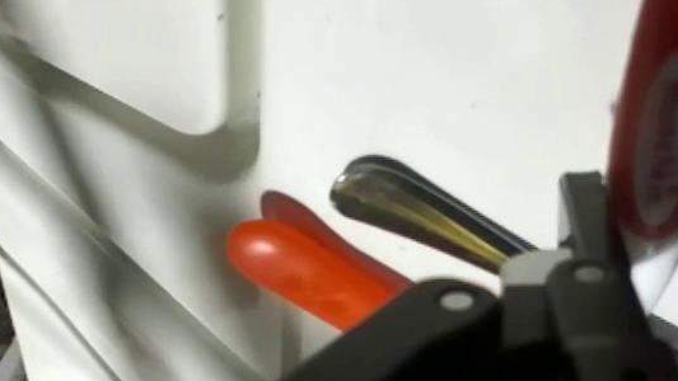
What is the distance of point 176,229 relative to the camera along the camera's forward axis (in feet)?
0.922

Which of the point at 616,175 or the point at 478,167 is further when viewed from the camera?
the point at 478,167

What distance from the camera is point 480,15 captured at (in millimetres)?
166

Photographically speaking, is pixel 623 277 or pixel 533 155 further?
pixel 533 155

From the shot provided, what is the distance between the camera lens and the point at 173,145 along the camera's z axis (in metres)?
0.254

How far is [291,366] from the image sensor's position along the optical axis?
0.286 metres

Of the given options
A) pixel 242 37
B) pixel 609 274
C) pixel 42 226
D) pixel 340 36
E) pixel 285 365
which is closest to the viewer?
pixel 609 274

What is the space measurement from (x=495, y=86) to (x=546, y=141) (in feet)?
0.055

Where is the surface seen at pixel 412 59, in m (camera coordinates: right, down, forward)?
(0.014, -0.026, 0.179)

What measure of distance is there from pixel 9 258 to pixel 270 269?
20.5 cm

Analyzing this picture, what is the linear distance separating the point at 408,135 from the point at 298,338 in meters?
0.097

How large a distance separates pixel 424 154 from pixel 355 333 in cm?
8.6

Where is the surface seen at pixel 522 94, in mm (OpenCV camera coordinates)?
(35, -19, 177)

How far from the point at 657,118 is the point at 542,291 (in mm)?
35

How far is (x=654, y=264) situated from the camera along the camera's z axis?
15.1cm

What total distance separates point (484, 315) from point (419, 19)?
0.071 metres

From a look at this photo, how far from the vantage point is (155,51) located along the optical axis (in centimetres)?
23.2

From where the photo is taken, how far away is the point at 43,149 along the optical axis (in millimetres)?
323

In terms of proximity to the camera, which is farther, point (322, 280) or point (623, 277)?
point (322, 280)

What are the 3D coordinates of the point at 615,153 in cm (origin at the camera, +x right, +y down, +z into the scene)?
(4.5, -0.6, 14.6)

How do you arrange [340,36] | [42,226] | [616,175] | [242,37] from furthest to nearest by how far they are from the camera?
1. [42,226]
2. [242,37]
3. [340,36]
4. [616,175]

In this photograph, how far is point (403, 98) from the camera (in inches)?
7.40

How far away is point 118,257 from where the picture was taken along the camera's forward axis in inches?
12.83
